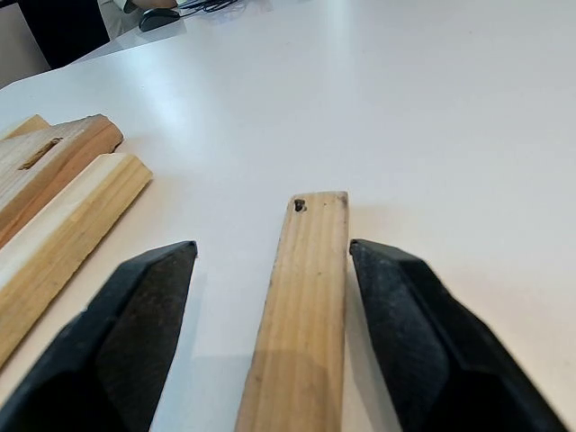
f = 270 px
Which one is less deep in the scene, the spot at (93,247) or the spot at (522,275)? the spot at (522,275)
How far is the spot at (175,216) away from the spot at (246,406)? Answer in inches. That's roughly 4.4 inches.
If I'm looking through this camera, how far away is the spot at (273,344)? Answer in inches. The camera is 3.2 inches from the spot at (273,344).
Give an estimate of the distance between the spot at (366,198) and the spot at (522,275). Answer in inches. ~2.4 inches
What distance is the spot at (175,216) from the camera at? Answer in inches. Roughly 6.0 inches.
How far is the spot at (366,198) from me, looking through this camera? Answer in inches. I'd say 5.0 inches.
